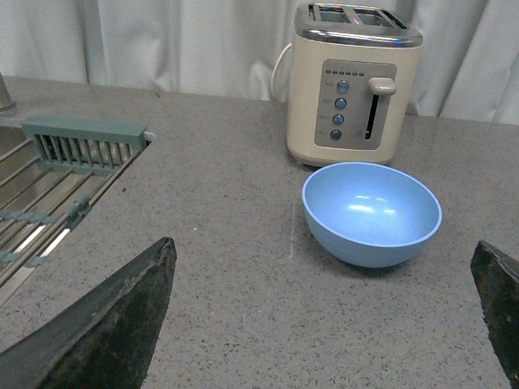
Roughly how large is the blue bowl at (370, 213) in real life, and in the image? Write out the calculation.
Physical size: about 13.1 cm
Edges: (305, 215), (441, 215)
Apparent size = 441 - 305 = 136 px
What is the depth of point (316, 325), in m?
0.30
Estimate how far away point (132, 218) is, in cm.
40.1
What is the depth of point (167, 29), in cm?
67.4
